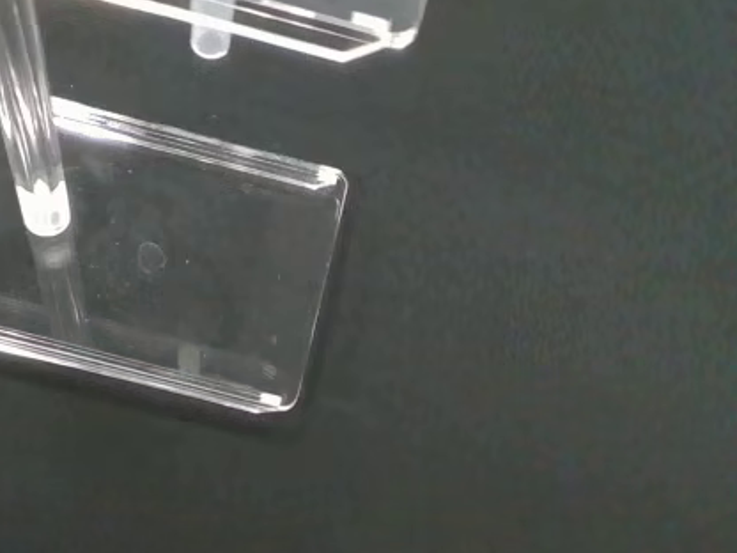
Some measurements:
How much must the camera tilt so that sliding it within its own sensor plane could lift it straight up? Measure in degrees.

62 degrees.

